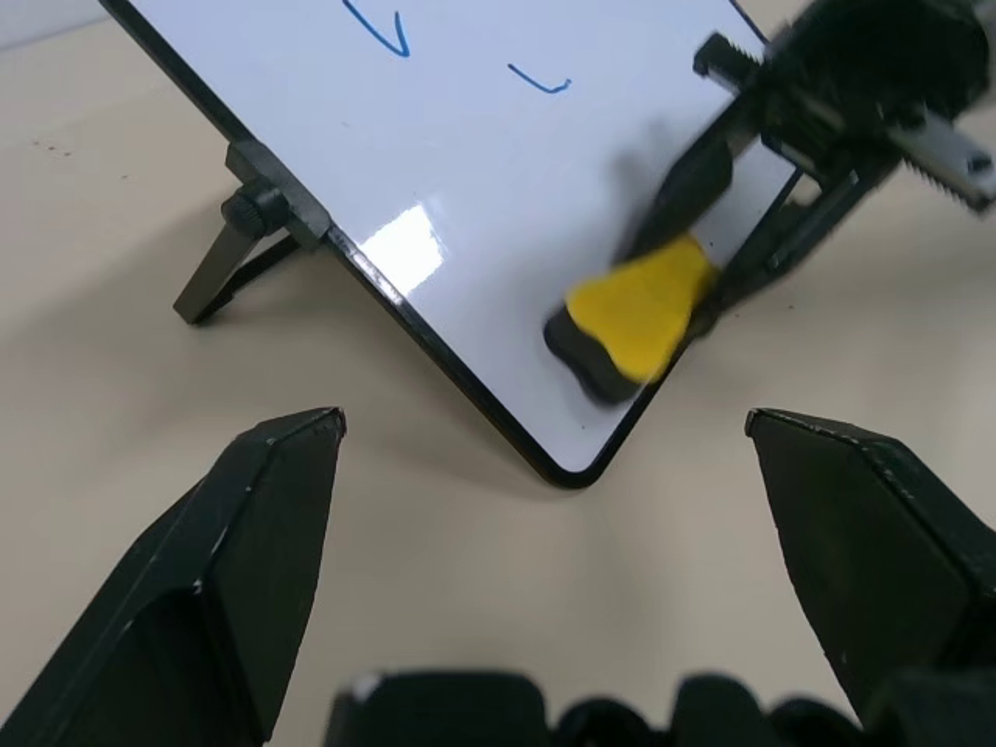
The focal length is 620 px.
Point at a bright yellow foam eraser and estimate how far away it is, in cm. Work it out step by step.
Pixel: (634, 310)
Edge pixels: (624, 265), (677, 345)
Span in the image = sqrt((677 - 624)^2 + (345 - 265)^2) = 96 px
Actual span: about 3.0 cm
Depth = focal length * actual span / span in the image = 620 * 3.0 / 96 = 19.4 cm
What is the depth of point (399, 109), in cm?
20.1
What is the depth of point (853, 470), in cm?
7.5
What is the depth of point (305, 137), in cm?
18.3
